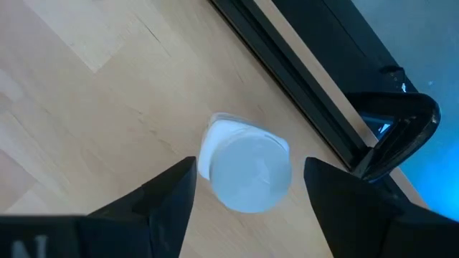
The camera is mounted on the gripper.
lateral offset of the white bottle seen at [244, 164] from the gripper fingers? Reply in plain English. Probably 0.3 centimeters to the left.
Work out how far the white bottle seen at [244, 164] is from the camera's viewpoint. Reply in plain English. Estimated at 10.7 centimeters.
